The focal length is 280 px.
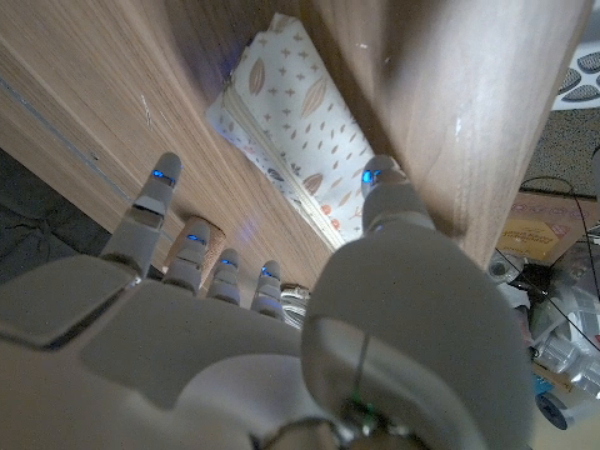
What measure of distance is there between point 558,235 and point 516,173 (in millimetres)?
1639

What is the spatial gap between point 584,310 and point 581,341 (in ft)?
0.568

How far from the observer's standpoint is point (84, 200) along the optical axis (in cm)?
50.7

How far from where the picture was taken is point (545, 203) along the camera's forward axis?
4.279 feet

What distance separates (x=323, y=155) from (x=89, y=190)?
48.2 cm

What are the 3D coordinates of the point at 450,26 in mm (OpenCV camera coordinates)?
(64, -79, 127)

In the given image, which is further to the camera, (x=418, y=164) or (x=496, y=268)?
(x=496, y=268)

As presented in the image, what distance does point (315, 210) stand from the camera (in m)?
0.171

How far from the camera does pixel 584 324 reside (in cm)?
136.1

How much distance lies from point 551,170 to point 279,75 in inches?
57.31

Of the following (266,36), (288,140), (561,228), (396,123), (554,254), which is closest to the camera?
(266,36)

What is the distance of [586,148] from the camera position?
3.463 feet

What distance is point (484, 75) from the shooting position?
0.138 m

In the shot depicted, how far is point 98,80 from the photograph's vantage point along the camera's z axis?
227mm

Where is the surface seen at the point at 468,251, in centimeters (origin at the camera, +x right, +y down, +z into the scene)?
(13.6, 2.1, 23.9)

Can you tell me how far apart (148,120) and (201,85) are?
0.284ft

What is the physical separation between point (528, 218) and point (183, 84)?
166.9 cm

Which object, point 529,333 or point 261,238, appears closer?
point 261,238

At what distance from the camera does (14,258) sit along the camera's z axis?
1.816 ft

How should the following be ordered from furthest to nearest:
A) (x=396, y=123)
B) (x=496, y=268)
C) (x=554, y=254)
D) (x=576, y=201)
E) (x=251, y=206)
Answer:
1. (x=496, y=268)
2. (x=554, y=254)
3. (x=576, y=201)
4. (x=251, y=206)
5. (x=396, y=123)

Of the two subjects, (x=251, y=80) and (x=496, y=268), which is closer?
(x=251, y=80)

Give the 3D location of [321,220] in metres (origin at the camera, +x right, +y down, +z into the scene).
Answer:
(0.013, -0.002, 0.175)

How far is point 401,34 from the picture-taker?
5.32 inches
